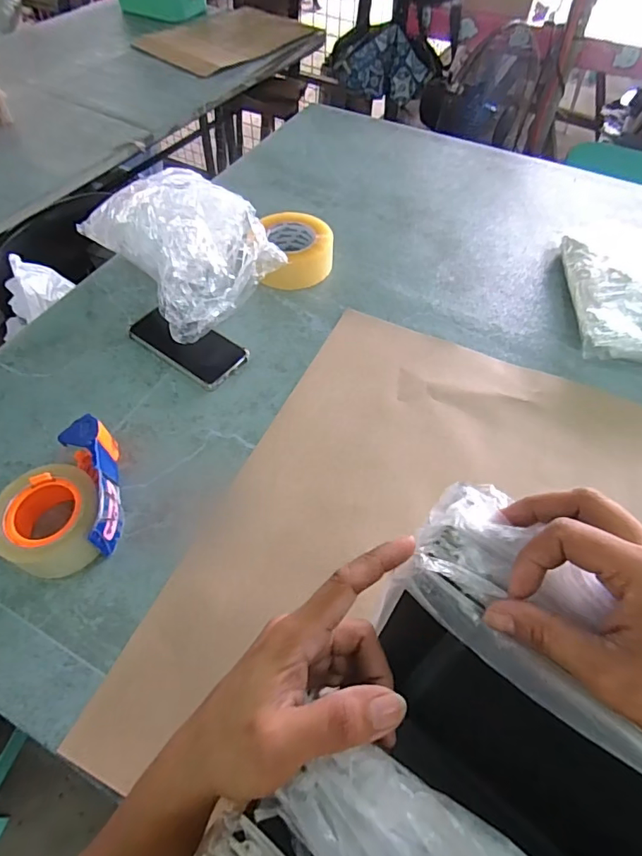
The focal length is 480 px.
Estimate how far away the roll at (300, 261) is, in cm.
75.8
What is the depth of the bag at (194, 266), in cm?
71.8
